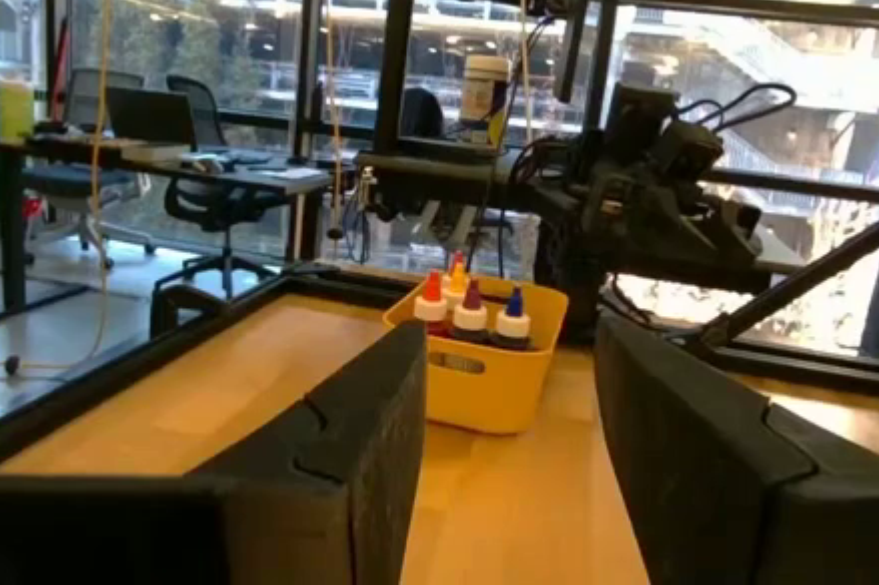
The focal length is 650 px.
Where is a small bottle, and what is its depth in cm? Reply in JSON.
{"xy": [511, 333], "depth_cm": 51.7}
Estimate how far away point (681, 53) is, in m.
2.989
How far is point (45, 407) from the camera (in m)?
0.459
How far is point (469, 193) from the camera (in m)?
1.102
